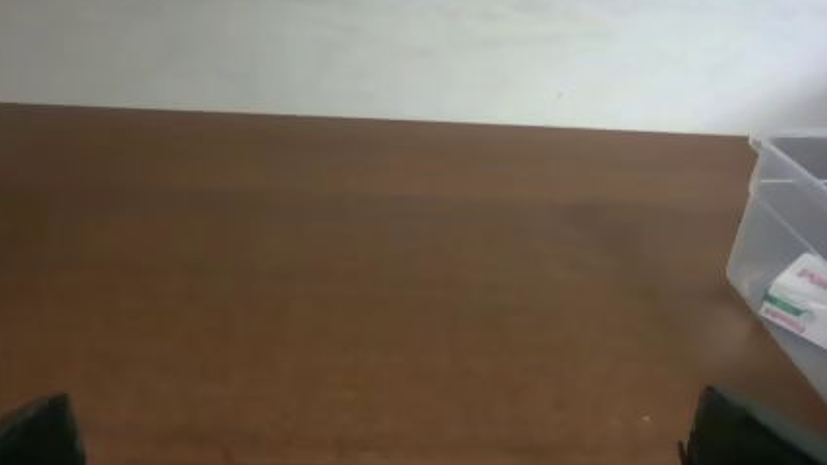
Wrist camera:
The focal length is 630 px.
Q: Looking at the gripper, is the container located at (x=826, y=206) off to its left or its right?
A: right
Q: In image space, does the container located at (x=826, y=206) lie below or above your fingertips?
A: above
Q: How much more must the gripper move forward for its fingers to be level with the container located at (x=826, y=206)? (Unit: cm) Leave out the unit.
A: 22.2
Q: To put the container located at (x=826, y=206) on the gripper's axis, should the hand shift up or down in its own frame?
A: down
